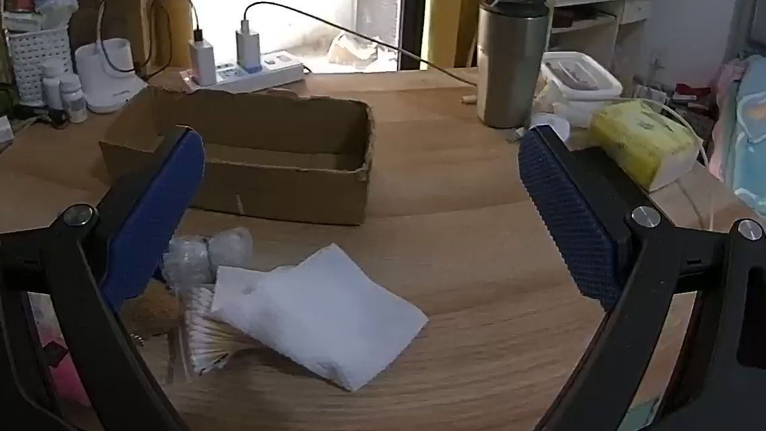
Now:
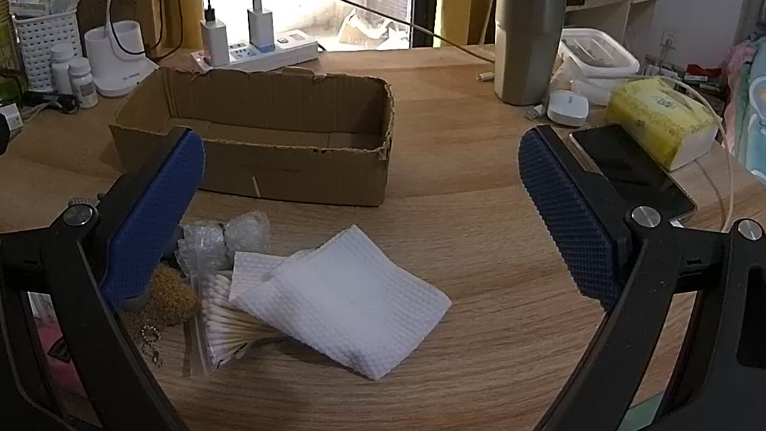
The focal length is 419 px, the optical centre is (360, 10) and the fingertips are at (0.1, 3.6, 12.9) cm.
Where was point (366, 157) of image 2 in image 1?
[346, 178]
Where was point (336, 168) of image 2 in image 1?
[317, 188]
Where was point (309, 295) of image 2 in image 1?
[289, 308]
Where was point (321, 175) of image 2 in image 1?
[302, 194]
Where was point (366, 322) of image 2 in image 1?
[344, 336]
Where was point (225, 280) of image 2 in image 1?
[208, 293]
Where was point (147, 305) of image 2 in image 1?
[134, 314]
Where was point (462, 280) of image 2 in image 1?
[437, 297]
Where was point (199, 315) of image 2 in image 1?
[182, 325]
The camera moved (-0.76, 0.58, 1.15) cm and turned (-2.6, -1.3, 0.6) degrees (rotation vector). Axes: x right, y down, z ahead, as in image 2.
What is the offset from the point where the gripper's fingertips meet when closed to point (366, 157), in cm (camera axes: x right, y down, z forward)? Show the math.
Match in image 1: (346, 178)
Lens distortion: small
With the camera's turn undone = (346, 178) rotated by (2.6, 1.3, -0.6) degrees = (357, 156)
Parallax in x = 357 - 366 = -9 px, too small to triangulate
Depth ≈ 31.3 cm
Right of the camera ≈ 0.4 cm
Down from the camera ≈ 11.5 cm
From the fingertips = (right, down, depth) - fingertips = (0.4, 11.5, 31.3) - (0.1, 3.6, 12.9) = (0.3, 7.9, 18.4) cm
Would closing now pinch that exact spot? no
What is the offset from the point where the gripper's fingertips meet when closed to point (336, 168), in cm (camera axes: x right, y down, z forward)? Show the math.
Match in image 1: (317, 188)
Lens distortion: small
With the camera's turn undone = (317, 188) rotated by (2.6, 1.3, -0.6) degrees = (329, 166)
Parallax in x = 329 - 336 = -7 px, too small to triangulate
Depth ≈ 31.8 cm
Right of the camera ≈ -2.0 cm
Down from the camera ≈ 12.6 cm
From the fingertips = (right, down, depth) - fingertips = (-2.0, 12.6, 31.8) - (0.1, 3.6, 12.9) = (-2.1, 9.0, 18.9) cm
Would closing now pinch that exact spot? no
